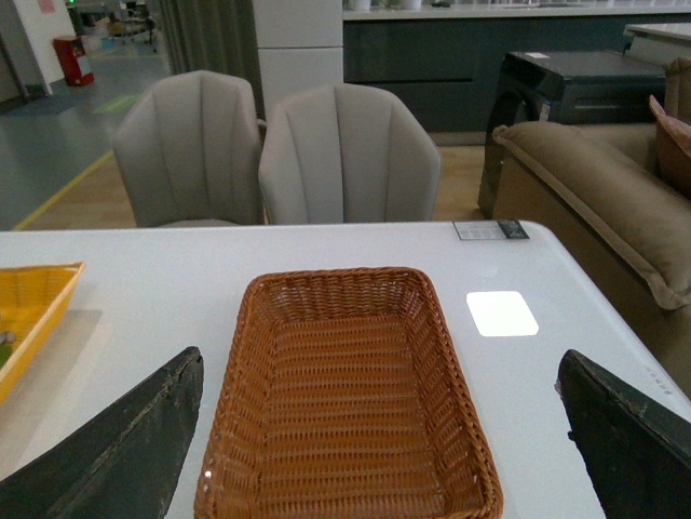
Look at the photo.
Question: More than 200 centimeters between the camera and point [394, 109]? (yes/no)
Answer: No.

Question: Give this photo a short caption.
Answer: Empty brown basket on a white table

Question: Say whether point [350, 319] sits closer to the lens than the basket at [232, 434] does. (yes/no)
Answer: No.

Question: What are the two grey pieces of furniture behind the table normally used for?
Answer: They are chairs, which are used for sitting on.

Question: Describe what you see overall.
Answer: A white table holds a brown woven basket, with part of a yellow container at the left and a small white square at the right. Two grey chairs stand behind the table, and a brown sofa is to the right. Your dark gripper fingers show at both lower sides, and a large open indoor space stretches out behind.

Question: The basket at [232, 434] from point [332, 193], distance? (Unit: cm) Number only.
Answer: 85.6

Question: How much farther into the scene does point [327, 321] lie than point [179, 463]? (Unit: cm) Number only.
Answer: 49.3

